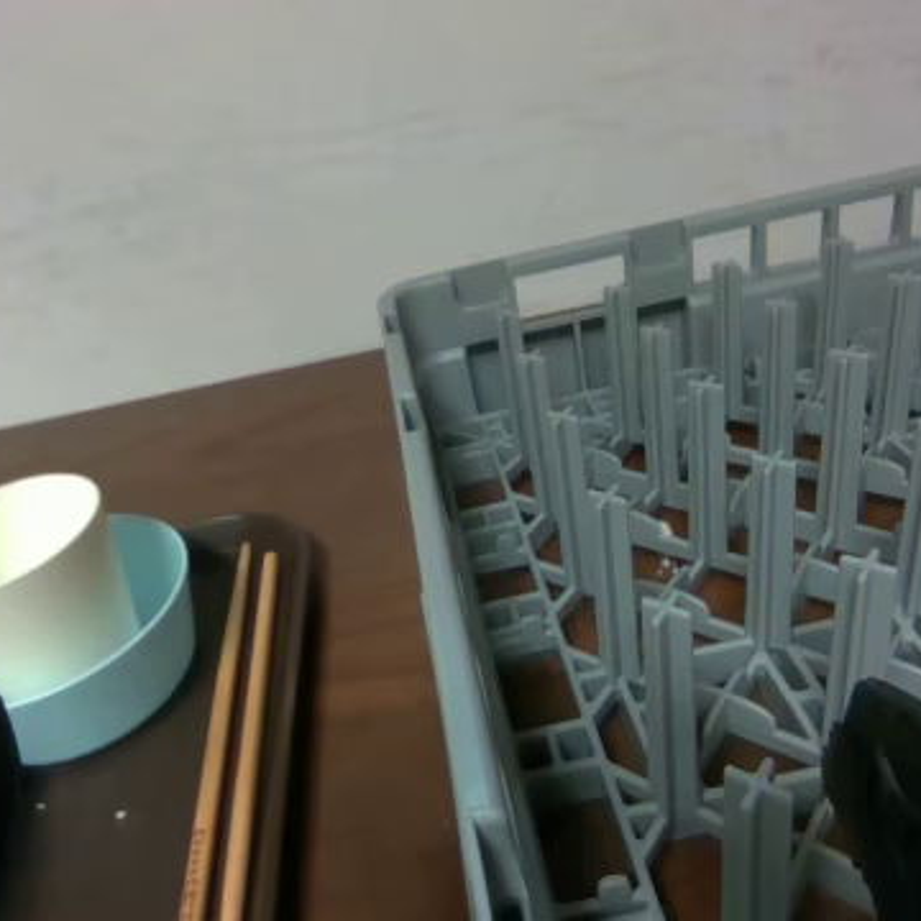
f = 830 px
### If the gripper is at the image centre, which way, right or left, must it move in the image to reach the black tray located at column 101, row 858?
Left

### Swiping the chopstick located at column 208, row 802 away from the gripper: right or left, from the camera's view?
Left

